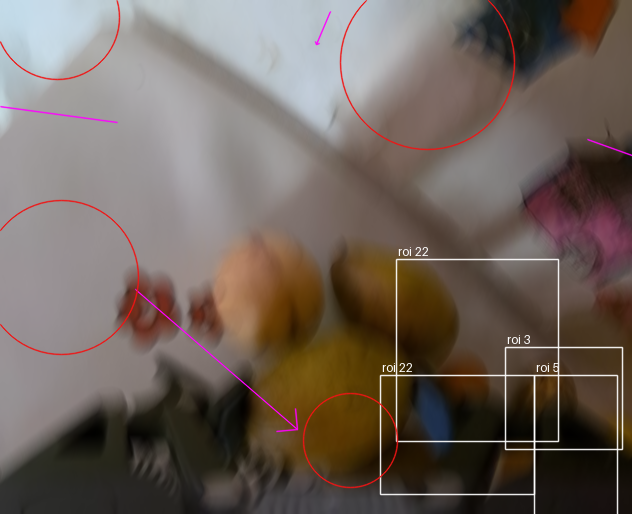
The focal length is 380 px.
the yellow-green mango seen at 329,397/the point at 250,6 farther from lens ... the point at 250,6
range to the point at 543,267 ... 7.7 in
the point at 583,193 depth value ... 6.0 in
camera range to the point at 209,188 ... 7.8 in
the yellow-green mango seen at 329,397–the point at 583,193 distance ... 6.2 in
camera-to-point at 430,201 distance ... 7.7 in
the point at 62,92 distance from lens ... 7.0 in
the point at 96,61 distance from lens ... 7.5 in
